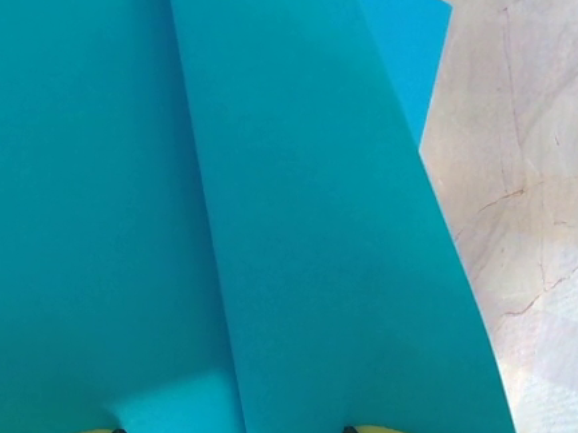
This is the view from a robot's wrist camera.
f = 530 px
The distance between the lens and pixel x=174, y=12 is 7 cm.
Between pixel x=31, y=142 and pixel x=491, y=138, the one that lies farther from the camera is pixel x=491, y=138.
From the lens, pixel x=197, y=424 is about 9 cm away.
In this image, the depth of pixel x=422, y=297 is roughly 9 cm.
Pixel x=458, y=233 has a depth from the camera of 15 cm.
